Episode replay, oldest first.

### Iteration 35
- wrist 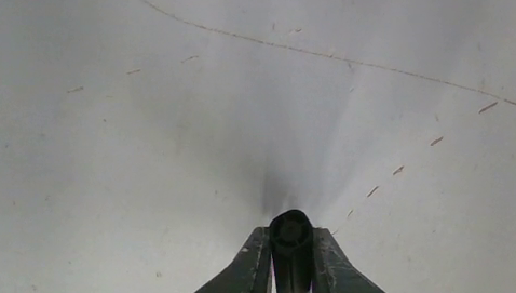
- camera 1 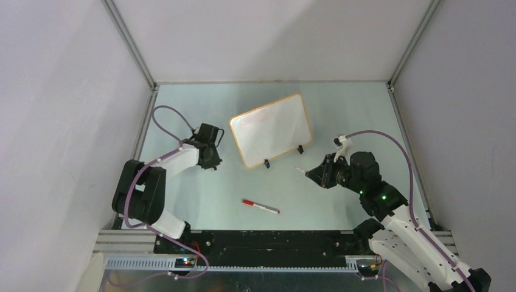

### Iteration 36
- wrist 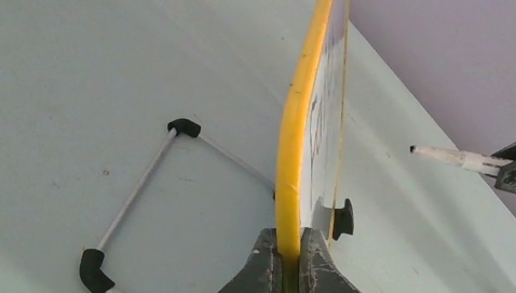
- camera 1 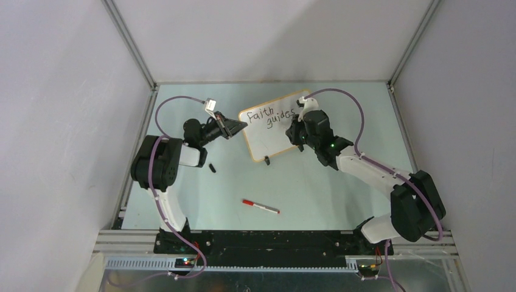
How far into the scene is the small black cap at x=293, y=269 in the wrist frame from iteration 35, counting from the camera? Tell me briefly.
Maybe 0.135 m.

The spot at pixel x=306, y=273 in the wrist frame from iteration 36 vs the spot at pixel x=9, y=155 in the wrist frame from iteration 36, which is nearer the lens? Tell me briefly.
Going with the spot at pixel x=306, y=273 in the wrist frame from iteration 36.

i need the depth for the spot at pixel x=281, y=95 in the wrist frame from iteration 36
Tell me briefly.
The depth is 0.493 m.

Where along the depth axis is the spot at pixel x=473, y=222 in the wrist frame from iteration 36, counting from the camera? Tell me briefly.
Maybe 0.616 m.

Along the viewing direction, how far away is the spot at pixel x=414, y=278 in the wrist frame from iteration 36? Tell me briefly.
Approximately 0.438 m.

